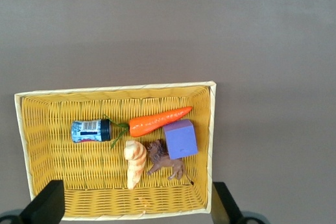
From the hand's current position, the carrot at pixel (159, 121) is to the right.
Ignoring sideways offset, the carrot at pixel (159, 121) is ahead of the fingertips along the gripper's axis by 37 cm.
